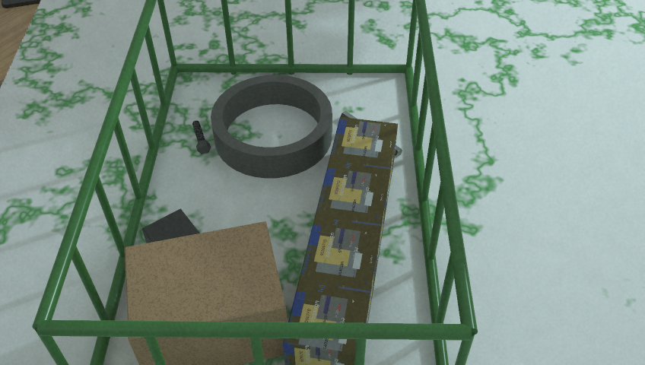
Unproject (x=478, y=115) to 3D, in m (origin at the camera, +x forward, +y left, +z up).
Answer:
(0.554, -0.128, 0.055)

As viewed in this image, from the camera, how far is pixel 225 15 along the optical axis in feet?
1.797

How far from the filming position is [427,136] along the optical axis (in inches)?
21.14

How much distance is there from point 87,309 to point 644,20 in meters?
0.556

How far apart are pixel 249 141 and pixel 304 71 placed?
93mm

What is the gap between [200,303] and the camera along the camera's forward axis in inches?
14.59

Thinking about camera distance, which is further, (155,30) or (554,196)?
(155,30)

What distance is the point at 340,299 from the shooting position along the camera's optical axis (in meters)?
0.391

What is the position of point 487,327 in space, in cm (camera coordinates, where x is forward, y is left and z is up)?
(42.0, -10.3, -9.0)

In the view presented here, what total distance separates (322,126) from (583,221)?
0.200 metres

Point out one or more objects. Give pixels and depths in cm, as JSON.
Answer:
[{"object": "bolt", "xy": [201, 141], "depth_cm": 52.1}, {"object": "box", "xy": [344, 240], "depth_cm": 42.1}]

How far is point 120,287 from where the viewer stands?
434 mm

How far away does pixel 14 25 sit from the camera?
4.418 ft

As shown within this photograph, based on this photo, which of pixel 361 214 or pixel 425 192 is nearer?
pixel 361 214

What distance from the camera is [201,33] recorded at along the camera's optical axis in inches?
24.99

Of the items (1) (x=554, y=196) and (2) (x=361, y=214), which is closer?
(2) (x=361, y=214)

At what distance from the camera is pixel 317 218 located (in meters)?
0.433

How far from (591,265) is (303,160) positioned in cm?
21.4
